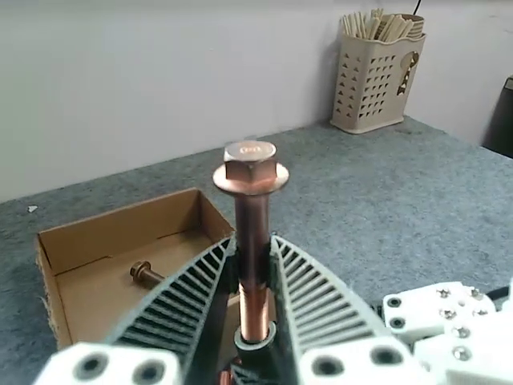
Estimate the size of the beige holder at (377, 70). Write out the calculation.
Physical span ≈ 15.6 cm
Edges: (371, 130), (383, 41)
Span in the image = √((383 - 371)² + (130 - 41)²) = 90 px
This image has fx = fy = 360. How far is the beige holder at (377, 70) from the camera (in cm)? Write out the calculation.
Depth = focal length × physical span / span in the image = 360 × 15.6 / 90 = 62.4 cm
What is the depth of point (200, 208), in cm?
39.6
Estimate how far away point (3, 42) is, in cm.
35.6
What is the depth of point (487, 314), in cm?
13.3
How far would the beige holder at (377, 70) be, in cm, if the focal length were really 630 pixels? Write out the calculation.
Depth = focal length × physical span / span in the image = 630 × 15.6 / 90 = 109.2 cm
